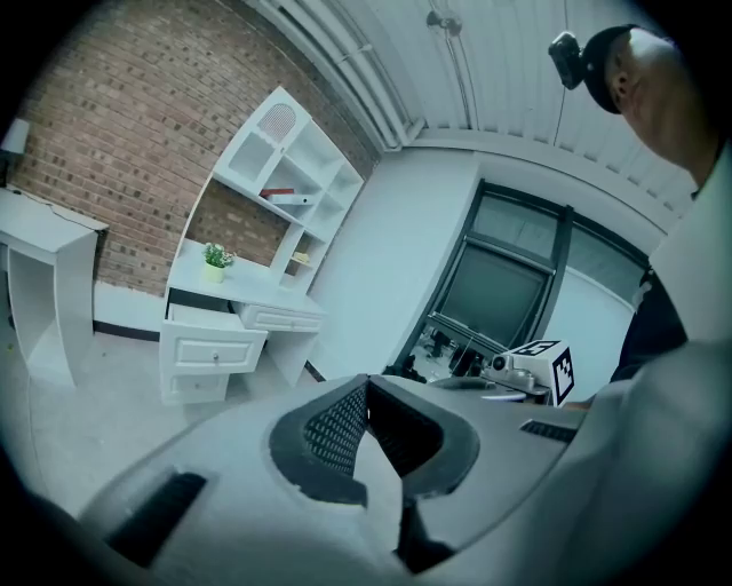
The surface at <213, 293> is how far from the camera in centimetres? Round it. Spell it out.
Sixty-two centimetres
For my depth test, please say which of the surface at <288, 317> and the surface at <341, 243> is the farther object.
The surface at <341, 243>
Ranking the surface at <412, 229> and the surface at <279, 294> by distance from the camera, which comes out farther?
The surface at <412, 229>
I need to know which of the surface at <351, 190> and the surface at <247, 269> is farther from the camera.
The surface at <351, 190>
Compute the norm of the vector from the surface at <247, 269> to the surface at <341, 243>. [centimetres] Round it. Spell it out.
Ninety-four centimetres
